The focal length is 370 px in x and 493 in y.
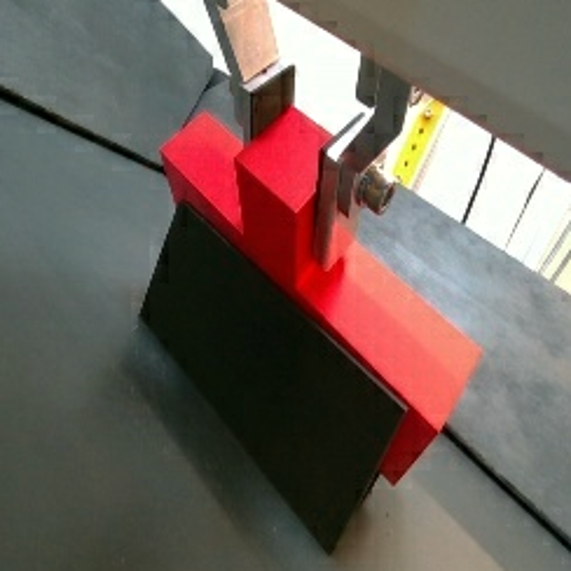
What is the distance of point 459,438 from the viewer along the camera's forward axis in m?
0.319

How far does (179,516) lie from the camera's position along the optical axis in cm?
10.5

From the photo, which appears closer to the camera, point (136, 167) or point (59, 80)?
point (59, 80)

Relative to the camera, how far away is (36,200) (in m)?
0.209

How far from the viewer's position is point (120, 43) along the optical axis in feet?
1.468

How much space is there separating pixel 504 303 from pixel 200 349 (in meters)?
0.350

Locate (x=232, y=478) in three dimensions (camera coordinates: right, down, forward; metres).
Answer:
(-0.019, 0.052, 0.130)

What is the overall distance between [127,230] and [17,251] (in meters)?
0.102

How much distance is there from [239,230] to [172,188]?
6.0 centimetres

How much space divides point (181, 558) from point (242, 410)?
5.6cm

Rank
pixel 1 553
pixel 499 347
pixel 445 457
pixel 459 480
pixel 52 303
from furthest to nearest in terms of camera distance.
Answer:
pixel 499 347
pixel 445 457
pixel 459 480
pixel 52 303
pixel 1 553

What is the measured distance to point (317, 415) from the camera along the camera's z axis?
5.25 inches

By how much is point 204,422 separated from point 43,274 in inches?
3.44

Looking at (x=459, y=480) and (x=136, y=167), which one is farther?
(x=136, y=167)

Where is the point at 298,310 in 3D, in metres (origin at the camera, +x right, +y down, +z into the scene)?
(0.005, 0.007, 0.141)

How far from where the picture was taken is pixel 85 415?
0.112 m

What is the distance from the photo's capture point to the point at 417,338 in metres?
0.137

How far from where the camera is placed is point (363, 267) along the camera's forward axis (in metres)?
0.150

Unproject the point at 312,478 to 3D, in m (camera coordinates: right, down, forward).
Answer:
(0.010, 0.053, 0.133)

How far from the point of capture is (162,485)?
0.109 metres

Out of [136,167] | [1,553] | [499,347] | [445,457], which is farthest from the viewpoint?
[136,167]

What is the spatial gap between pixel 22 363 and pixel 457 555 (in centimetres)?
19.7

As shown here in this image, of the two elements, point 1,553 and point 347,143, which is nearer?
point 1,553
